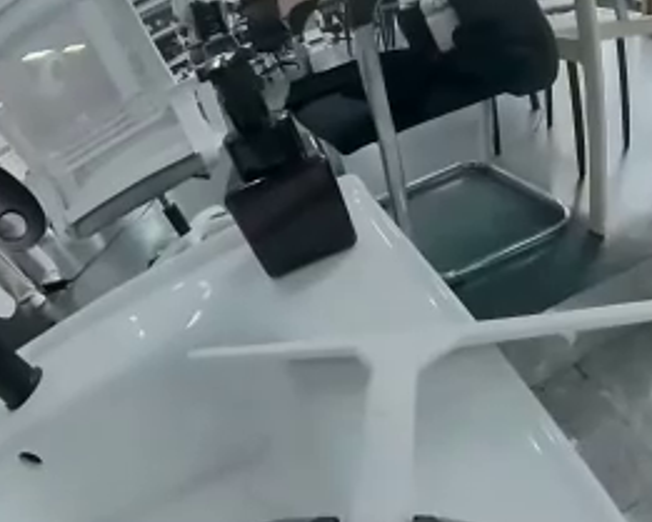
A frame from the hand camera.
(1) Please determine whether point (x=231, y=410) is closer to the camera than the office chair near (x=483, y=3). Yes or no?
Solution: Yes
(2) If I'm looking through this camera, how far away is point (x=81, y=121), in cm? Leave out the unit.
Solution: 85
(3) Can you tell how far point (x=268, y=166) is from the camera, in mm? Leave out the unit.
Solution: 233
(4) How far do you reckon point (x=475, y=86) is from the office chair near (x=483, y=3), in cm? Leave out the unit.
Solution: 22
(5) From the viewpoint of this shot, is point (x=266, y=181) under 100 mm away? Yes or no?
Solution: No
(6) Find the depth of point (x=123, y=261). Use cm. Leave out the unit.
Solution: 169
